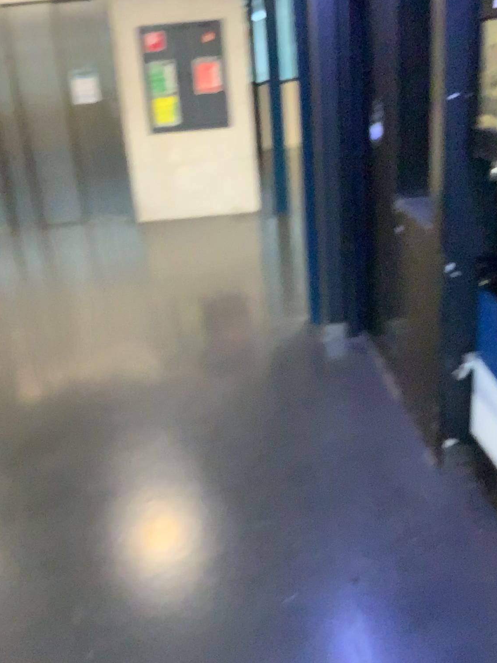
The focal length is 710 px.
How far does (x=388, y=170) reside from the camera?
2758 mm

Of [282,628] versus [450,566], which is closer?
[282,628]

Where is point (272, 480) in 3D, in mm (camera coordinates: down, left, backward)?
(538, -87, -2562)

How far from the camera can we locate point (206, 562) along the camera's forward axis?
2.16 m

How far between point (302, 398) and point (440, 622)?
1442 millimetres

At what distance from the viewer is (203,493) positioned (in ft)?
8.25

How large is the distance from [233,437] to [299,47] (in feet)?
5.91

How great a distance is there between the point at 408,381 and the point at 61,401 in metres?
1.65

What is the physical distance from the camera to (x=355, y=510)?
7.71 ft

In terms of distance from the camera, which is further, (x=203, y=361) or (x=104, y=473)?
(x=203, y=361)

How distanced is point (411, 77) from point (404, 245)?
61 centimetres

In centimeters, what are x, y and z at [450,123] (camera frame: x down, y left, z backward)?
(-62, -60, -211)

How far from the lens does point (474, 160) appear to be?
7.00 ft

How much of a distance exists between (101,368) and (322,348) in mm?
1159

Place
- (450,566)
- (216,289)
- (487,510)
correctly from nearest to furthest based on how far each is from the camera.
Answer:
(450,566)
(487,510)
(216,289)

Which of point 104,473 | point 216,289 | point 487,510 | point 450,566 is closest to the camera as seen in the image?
point 450,566

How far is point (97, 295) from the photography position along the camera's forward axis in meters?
4.97

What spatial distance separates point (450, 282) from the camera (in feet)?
7.39

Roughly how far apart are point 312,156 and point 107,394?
1495 millimetres

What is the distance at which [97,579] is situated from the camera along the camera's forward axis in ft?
6.96

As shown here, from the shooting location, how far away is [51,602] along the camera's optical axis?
204 cm

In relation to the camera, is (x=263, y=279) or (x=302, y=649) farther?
(x=263, y=279)

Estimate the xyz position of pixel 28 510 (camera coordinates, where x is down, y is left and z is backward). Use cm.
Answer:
(63, 77, -251)
